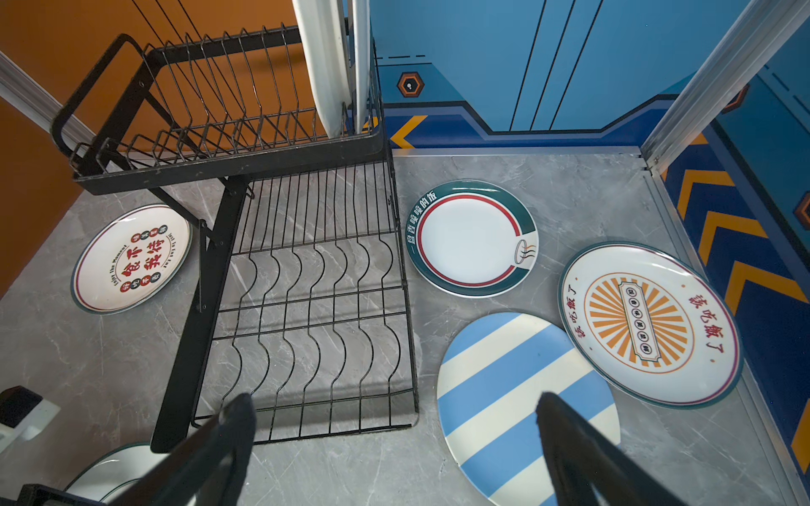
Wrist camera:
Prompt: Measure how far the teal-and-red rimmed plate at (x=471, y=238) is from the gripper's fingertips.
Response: 383 millimeters in a straight line.

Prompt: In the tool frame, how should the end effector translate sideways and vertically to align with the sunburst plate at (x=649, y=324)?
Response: The gripper should go 332 millimeters right and 163 millimeters down.

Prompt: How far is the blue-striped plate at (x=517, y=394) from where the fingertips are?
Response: Approximately 317 millimeters.

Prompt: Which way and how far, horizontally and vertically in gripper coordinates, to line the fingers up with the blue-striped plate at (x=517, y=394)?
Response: You'd move 152 millimeters right and 221 millimeters down.

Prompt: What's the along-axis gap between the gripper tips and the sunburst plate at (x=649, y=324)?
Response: Estimated 220 millimeters.

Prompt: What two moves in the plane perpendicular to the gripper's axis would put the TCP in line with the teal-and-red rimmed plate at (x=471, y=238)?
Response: Shift 125 millimeters right and 108 millimeters down.

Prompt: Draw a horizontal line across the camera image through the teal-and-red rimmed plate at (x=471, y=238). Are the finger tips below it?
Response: Yes.

